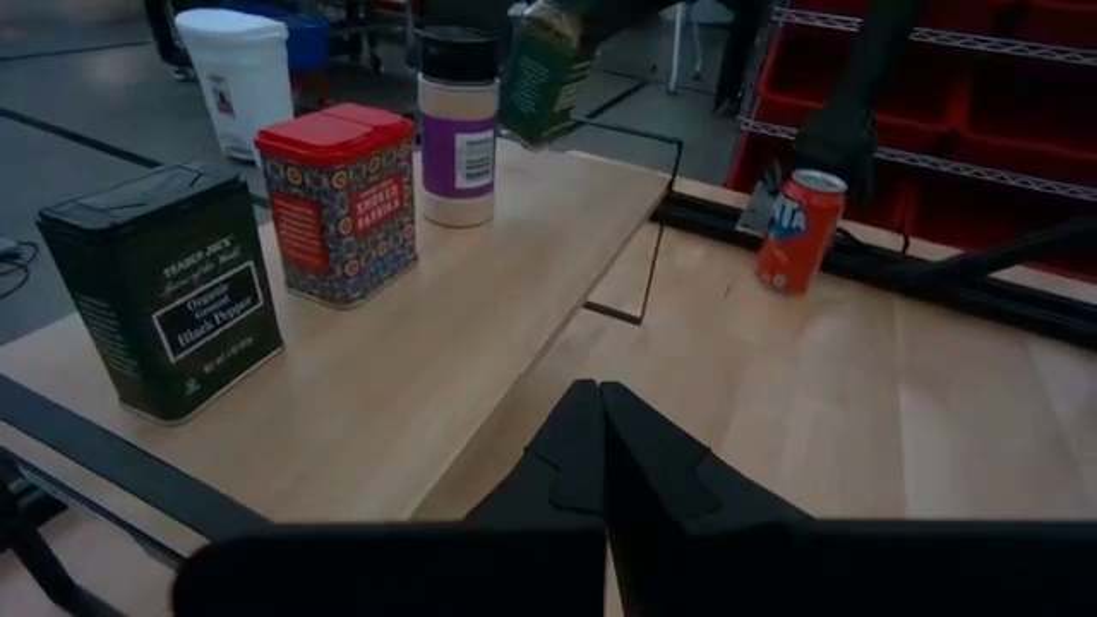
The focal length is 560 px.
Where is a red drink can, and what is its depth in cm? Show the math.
Position in the image: (809, 206)
Edges: (776, 288), (823, 172)
Span in pixels = √((823 - 776)² + (288 - 172)²) = 125 px
Real span ≈ 13.0 cm
Depth = focal length · real span / span in pixels = 560 · 13.0 / 125 = 58.2 cm
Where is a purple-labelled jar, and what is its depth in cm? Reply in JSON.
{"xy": [458, 50], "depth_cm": 30.1}
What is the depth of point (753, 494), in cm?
6.4
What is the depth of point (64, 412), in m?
0.19
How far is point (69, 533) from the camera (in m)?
0.33
